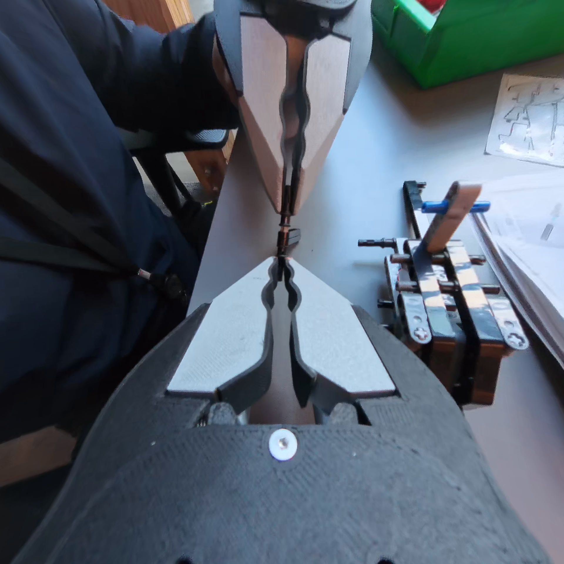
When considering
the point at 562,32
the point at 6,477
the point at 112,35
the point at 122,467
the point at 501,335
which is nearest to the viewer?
the point at 122,467

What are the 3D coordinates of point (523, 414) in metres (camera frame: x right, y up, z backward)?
(0.131, -0.072, -0.129)

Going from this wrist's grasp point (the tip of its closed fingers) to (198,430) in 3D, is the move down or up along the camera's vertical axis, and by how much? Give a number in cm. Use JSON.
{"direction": "down", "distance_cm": 4.7}

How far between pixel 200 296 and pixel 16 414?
202mm

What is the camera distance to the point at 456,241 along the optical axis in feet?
0.376

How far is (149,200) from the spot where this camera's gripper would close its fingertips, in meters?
0.272

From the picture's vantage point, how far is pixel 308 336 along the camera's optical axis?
81 mm

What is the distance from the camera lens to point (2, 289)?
0.168 metres

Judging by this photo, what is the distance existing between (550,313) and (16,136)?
36.7cm

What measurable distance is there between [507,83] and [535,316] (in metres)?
0.244

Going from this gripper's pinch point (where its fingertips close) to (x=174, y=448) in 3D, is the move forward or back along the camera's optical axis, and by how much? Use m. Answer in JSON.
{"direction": "back", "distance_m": 0.104}

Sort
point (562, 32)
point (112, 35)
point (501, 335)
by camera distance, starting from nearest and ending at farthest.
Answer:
point (501, 335) < point (562, 32) < point (112, 35)

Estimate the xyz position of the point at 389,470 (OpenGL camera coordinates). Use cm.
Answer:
(2.1, -3.7, -4.6)

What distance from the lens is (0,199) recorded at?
0.556 ft

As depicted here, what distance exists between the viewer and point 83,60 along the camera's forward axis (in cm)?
26.0

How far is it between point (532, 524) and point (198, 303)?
0.715 feet

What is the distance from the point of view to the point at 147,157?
17.54 inches

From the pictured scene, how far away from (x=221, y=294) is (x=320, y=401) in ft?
0.187

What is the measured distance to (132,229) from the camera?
26.9cm

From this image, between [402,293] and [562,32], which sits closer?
[402,293]

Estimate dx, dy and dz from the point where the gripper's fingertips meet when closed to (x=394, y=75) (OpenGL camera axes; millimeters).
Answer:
(124, 213, -108)

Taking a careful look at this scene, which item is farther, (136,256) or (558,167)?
(136,256)

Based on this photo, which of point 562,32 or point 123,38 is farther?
point 123,38

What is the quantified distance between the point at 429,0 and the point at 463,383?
0.425 metres

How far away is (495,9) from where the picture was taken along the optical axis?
0.189 meters

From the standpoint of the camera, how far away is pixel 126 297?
0.849 ft

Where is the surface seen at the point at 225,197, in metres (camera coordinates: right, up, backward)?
(-0.053, 0.079, -0.220)
